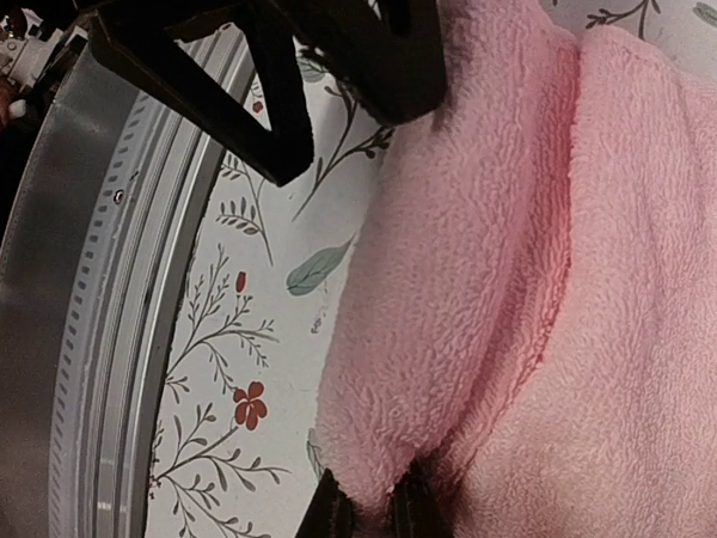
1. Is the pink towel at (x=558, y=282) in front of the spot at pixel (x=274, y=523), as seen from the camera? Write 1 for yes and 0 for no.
1
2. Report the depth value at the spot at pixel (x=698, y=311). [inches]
2.9 inches.
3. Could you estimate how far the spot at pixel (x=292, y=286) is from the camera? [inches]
5.8 inches.
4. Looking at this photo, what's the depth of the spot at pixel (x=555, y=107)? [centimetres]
9.3 centimetres.
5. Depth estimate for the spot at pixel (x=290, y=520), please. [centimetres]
12.4 centimetres.
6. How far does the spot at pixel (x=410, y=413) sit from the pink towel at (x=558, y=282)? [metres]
0.048 metres.
